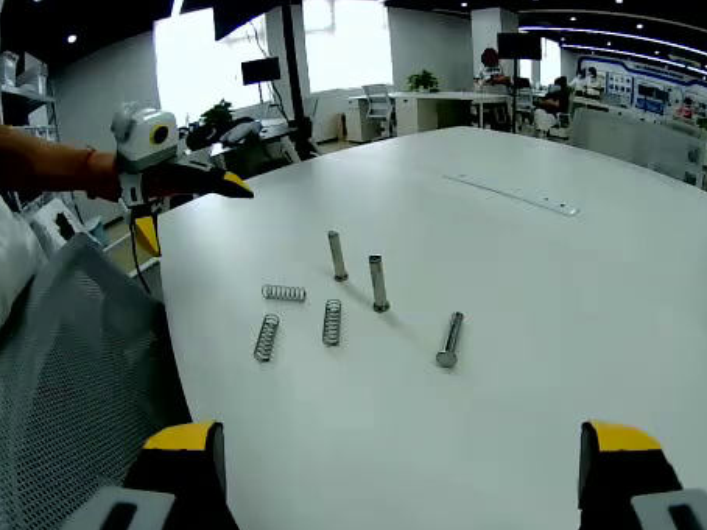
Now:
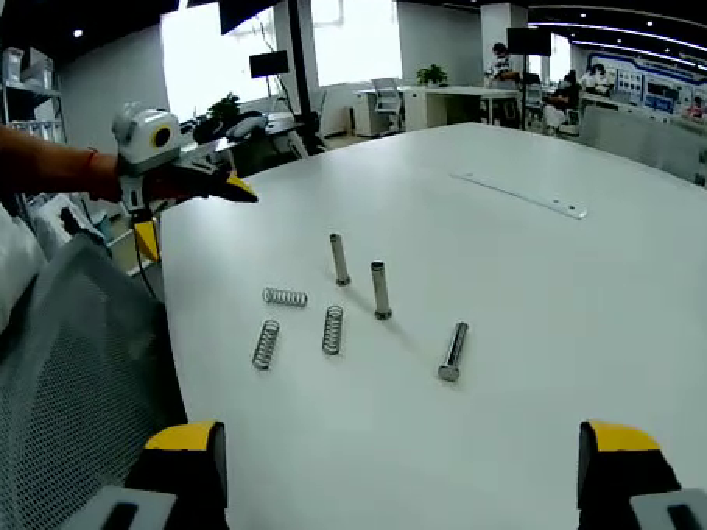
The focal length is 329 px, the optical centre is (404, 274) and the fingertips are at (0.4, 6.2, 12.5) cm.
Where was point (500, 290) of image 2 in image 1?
[495, 284]
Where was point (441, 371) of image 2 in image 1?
[439, 358]
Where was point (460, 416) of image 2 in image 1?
[458, 409]
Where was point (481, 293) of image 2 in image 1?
[476, 287]
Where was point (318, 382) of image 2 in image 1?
[318, 375]
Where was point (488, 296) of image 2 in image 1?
[483, 290]
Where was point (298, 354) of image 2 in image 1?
[298, 347]
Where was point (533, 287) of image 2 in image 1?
[527, 281]
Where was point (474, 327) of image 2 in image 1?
[470, 317]
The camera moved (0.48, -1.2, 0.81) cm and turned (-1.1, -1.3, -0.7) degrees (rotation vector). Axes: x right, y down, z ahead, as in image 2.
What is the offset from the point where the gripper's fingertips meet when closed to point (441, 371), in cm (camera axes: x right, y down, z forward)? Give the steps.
Match in image 1: (439, 358)
Lens distortion: too large to triangulate
Estimated depth ≈ 24.8 cm
Right of the camera ≈ 2.9 cm
Down from the camera ≈ 7.6 cm
Offset = (right, down, depth) − fingertips = (2.9, 7.6, 24.8) − (0.4, 6.2, 12.5) = (2.5, 1.4, 12.3) cm
Is that point where the fingertips would close? no
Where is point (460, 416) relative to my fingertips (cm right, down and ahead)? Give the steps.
Match in image 1: (458, 409)
Lens distortion: too large to triangulate
Estimated depth ≈ 22.0 cm
Right of the camera ≈ 4.0 cm
Down from the camera ≈ 10.3 cm
Offset = (right, down, depth) − fingertips = (4.0, 10.3, 22.0) − (0.4, 6.2, 12.5) = (3.6, 4.1, 9.5) cm
Is that point where the fingertips would close? no
